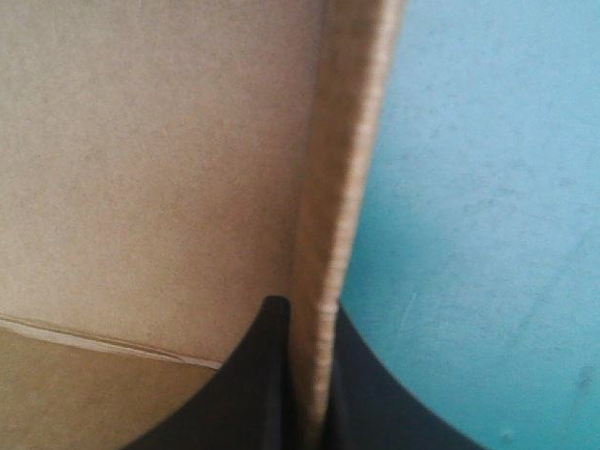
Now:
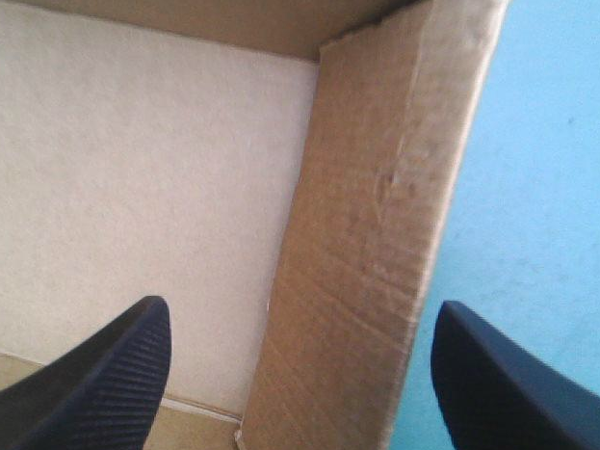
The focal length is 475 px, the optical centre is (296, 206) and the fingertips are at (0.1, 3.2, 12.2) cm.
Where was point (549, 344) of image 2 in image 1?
[546, 264]
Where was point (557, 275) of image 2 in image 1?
[558, 179]
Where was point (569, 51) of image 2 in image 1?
out of view
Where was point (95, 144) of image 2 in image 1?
out of view
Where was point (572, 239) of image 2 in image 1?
[581, 133]
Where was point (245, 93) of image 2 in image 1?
out of view
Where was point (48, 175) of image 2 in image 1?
out of view
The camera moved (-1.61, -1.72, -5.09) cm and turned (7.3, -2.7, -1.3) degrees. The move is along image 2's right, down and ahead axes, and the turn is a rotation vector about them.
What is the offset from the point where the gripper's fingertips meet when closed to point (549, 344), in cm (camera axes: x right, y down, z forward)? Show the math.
Match in image 1: (546, 264)
Lens distortion: small
With the camera's turn undone = (546, 264) rotated by (-7.3, 2.7, 1.3) degrees = (580, 335)
Disparity in x = 580 - 549 = 31 px
Pixels from centre = 580 - 296 = 284 px
Depth = (focal length · move right - pixels from centre · move ahead) / disparity = (475 · (-1.61) - 284 · (-5.09)) / 31 = (-764.75 - (-1445.56)) / 31 = 680.81 / 31 = 22.0 cm
Right of the camera ≈ 11.5 cm
Down from the camera ≈ 6.3 cm
From the fingertips = (right, down, depth) - fingertips = (11.5, 6.3, 22.0) - (0.1, 3.2, 12.2) = (11.4, 3.1, 9.8) cm
Would the fingertips close on that exact spot? no
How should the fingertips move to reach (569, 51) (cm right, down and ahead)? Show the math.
Match in image 1: out of view, so can't triangulate
Depth by eye ≈ 21.8 cm
Right of the camera = (x - centre x) · depth / focal length = (569 - 296) · 21.8 / 475 = 12.5 cm
Down from the camera = (y - centre y) · depth / focal length = (51 - 206) · 21.8 / 475 = -7.1 cm
From the fingertips = (right, down, depth) - fingertips = (12.5, -7.1, 21.8) - (0.1, 3.2, 12.2) = (12.4, -10.3, 9.6) cm
Would the fingertips close on that exact spot? no
